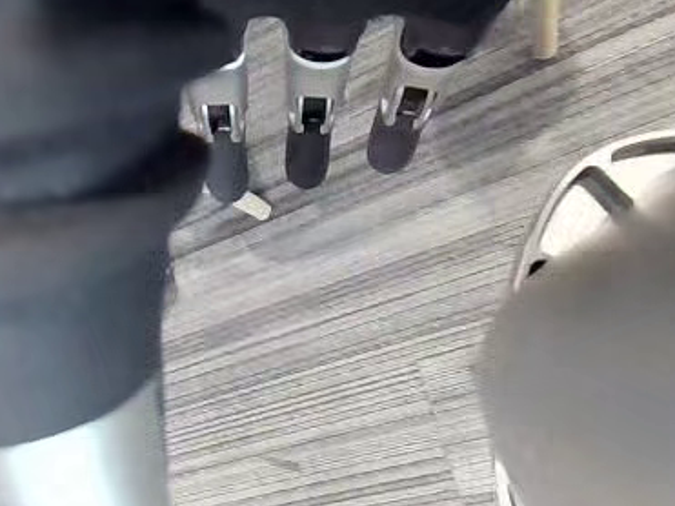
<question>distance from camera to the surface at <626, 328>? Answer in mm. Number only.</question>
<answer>122</answer>
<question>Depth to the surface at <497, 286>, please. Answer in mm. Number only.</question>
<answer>599</answer>
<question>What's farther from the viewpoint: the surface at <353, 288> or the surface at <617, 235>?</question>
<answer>surface at <353, 288></answer>
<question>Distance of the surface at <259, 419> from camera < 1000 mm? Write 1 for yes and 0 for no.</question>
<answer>1</answer>
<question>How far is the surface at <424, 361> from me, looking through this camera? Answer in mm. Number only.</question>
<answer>617</answer>
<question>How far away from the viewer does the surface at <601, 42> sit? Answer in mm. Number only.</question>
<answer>585</answer>
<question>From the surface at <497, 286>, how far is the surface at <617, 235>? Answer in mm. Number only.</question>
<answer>476</answer>
